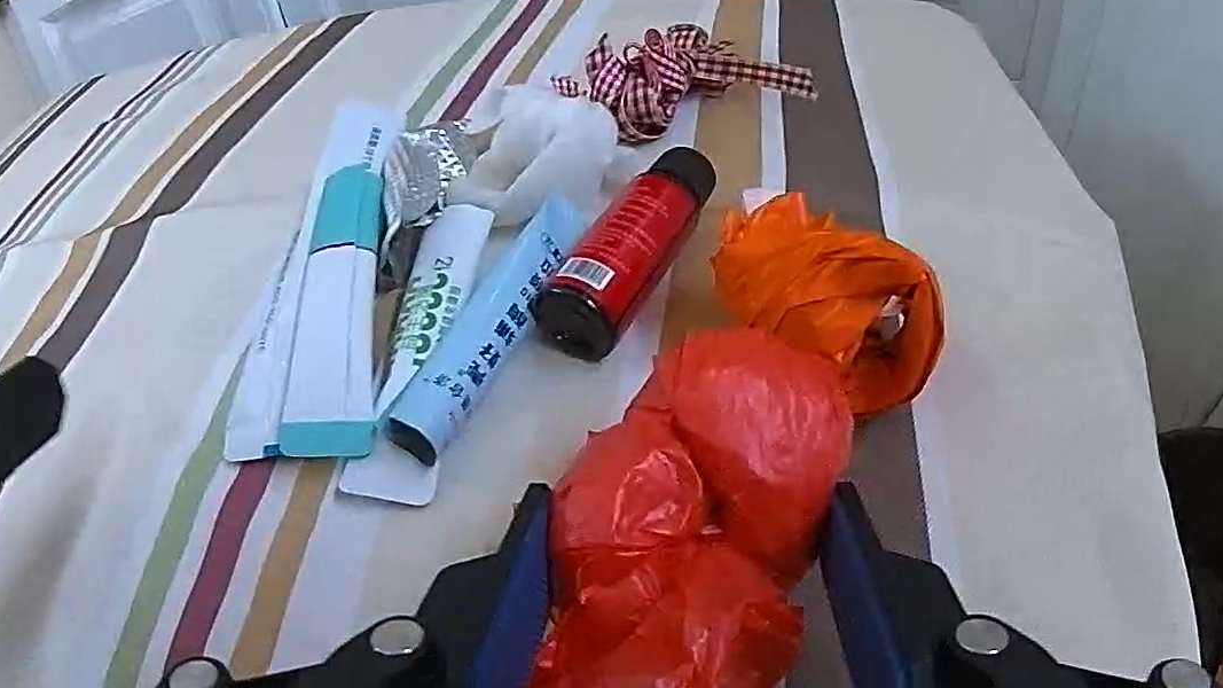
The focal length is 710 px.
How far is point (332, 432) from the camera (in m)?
0.149
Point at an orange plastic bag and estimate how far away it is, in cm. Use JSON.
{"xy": [805, 278], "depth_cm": 14.2}
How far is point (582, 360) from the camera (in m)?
0.177
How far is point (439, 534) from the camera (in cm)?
14.4
